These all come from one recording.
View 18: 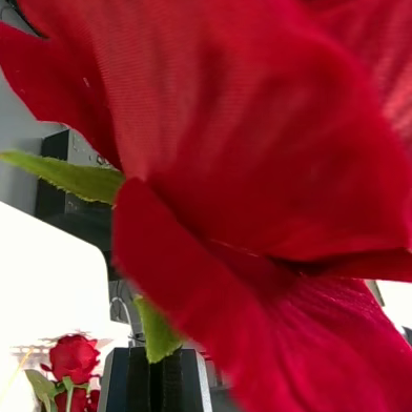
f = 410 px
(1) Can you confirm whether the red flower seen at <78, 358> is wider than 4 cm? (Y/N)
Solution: Y
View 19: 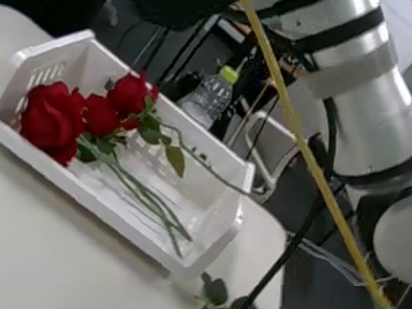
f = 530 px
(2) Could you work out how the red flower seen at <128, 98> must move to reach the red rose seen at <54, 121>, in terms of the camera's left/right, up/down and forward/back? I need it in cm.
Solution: left: 7.3 cm; down: 5.7 cm; back: 13.3 cm
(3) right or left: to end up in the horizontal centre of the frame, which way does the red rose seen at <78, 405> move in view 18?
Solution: right
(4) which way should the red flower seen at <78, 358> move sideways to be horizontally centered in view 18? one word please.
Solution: right
